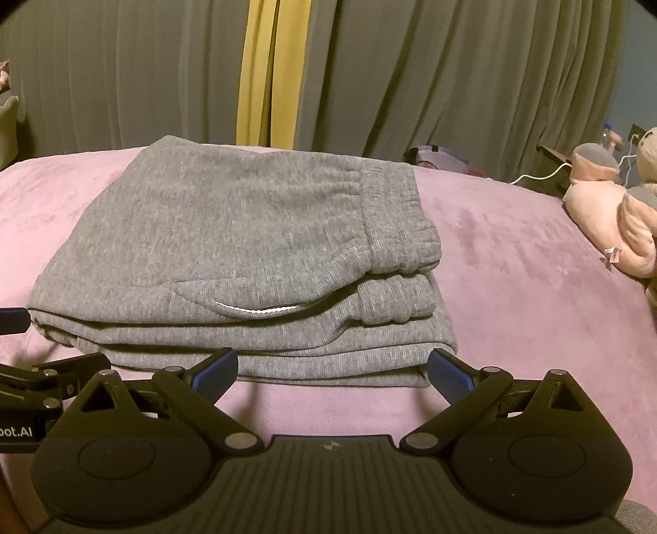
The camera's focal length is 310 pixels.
Could you check which is nearer to the camera, the spot at pixel (305, 395) or the spot at pixel (378, 150)? Use a full sentence.
Answer:
Between the spot at pixel (378, 150) and the spot at pixel (305, 395), the nearer to the camera turns out to be the spot at pixel (305, 395).
Which is nearer to us in this shot, the spot at pixel (251, 400) or the spot at pixel (301, 252)? Use a full sentence.
Answer:
Between the spot at pixel (251, 400) and the spot at pixel (301, 252), the one closer to the camera is the spot at pixel (251, 400).
Tell me whether the spot at pixel (168, 513) is closer to the camera than the spot at pixel (441, 229).
Answer:
yep
